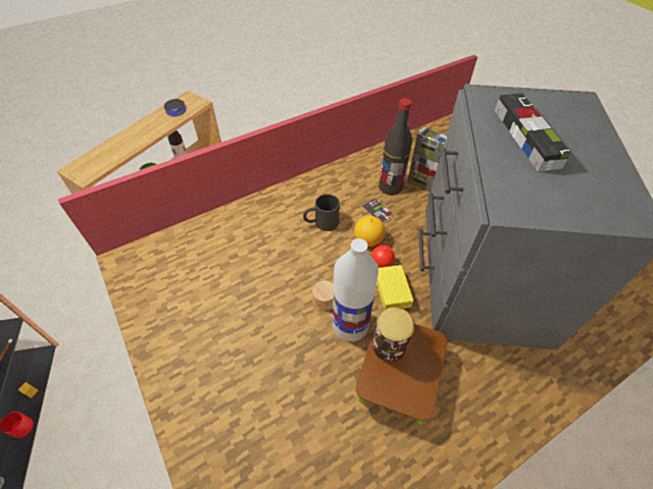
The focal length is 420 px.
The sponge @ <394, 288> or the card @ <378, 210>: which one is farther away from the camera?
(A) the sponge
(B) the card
(B) the card

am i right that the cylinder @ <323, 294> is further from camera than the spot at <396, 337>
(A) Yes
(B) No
(A) Yes

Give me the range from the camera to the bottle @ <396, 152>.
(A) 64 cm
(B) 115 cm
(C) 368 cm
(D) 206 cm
(B) 115 cm

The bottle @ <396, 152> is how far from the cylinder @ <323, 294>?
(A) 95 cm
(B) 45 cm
(B) 45 cm

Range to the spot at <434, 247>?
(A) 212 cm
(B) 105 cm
(B) 105 cm

